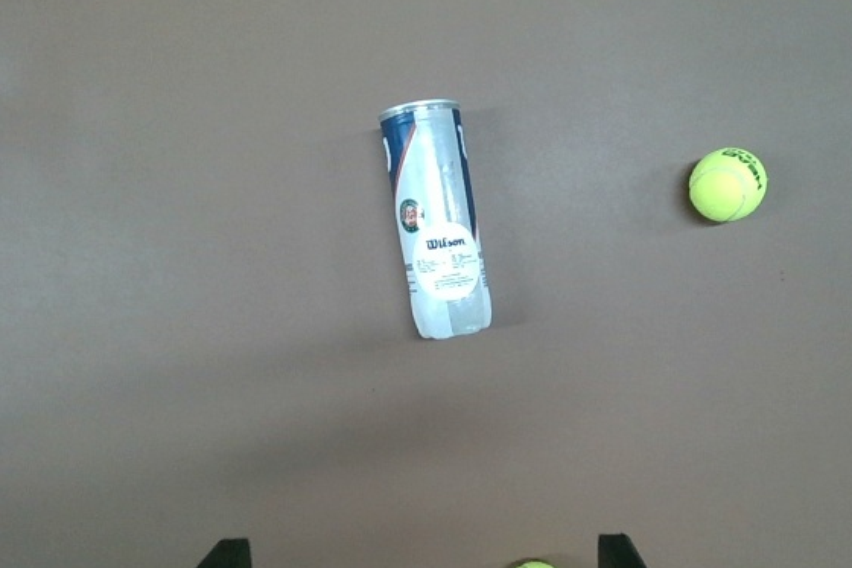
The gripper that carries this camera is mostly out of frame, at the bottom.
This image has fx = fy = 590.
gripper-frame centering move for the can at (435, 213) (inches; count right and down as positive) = -0.4, -4.7
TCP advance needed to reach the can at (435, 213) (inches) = 14.7
